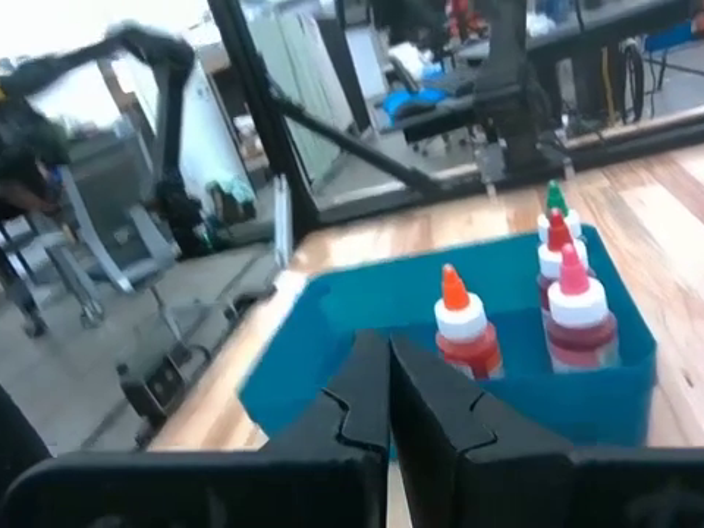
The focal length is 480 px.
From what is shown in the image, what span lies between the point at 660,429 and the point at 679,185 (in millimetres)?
380

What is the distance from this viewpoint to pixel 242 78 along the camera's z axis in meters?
0.73

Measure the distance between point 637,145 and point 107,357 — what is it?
111.92 inches

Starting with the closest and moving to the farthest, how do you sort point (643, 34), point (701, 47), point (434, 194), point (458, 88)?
point (434, 194)
point (643, 34)
point (458, 88)
point (701, 47)

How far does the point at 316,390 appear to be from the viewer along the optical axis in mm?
418

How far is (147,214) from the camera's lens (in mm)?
2450

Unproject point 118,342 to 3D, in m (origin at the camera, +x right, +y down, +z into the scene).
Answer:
(-1.442, 0.484, 2.887)

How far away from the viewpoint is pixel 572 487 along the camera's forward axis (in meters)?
0.04

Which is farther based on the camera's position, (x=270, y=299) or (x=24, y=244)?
(x=24, y=244)

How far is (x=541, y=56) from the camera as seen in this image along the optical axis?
3.694 feet

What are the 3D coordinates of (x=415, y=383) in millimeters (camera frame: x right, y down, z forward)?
(10, 20, 79)

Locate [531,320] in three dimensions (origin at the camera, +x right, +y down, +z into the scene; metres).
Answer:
(0.153, 0.048, 0.408)

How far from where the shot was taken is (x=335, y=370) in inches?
17.11

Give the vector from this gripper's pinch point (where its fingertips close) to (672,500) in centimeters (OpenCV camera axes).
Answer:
(1.7, -0.1, -7.3)

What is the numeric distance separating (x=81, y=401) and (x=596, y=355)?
8.720ft

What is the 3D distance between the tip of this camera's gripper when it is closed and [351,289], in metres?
0.35

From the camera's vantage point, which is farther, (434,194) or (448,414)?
(434,194)

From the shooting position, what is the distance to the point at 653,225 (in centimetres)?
48.9

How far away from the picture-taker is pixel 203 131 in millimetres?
4263

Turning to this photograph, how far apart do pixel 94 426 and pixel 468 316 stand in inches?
91.08

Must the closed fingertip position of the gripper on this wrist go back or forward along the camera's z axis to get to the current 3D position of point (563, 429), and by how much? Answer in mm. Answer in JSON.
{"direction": "forward", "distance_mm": 155}

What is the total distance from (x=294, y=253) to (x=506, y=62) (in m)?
0.41

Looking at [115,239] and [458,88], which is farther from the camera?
[115,239]

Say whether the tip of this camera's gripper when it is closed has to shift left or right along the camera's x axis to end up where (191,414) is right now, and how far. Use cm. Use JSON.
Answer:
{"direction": "left", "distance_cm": 15.9}

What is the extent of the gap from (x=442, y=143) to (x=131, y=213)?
183.2 cm

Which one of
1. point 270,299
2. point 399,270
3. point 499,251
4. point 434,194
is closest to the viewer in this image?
point 499,251

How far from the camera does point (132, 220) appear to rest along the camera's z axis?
2.42 m
